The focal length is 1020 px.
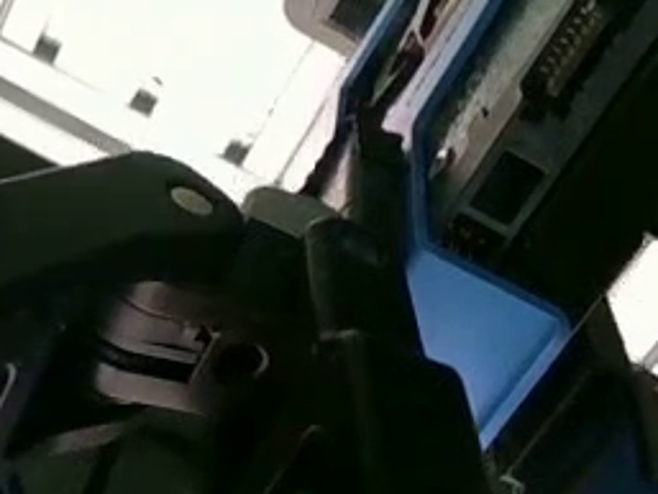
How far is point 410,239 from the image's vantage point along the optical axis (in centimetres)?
12.1

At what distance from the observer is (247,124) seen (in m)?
0.399

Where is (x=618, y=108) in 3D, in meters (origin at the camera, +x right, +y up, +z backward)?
(0.032, 0.015, -0.110)

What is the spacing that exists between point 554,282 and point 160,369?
1.85 inches

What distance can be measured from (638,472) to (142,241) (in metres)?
0.059

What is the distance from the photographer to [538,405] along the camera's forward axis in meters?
0.134

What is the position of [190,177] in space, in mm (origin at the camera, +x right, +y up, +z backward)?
(-15, 8, -114)

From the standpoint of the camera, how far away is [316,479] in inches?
3.36

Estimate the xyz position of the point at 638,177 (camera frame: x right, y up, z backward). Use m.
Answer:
(0.035, 0.008, -0.112)

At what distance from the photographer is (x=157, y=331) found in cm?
10.4

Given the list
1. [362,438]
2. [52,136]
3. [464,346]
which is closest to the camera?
[362,438]

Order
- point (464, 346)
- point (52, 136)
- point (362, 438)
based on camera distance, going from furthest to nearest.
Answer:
point (52, 136) → point (464, 346) → point (362, 438)

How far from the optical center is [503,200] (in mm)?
118

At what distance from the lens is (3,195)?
0.096m

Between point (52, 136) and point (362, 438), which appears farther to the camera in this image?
point (52, 136)

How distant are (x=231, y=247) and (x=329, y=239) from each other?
11mm

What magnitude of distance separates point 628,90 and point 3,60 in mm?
325

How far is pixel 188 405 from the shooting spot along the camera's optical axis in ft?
0.351

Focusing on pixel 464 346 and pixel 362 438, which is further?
pixel 464 346

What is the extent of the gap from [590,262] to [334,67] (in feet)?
0.917

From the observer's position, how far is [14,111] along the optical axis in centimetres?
39.9

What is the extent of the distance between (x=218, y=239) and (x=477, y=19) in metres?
0.056
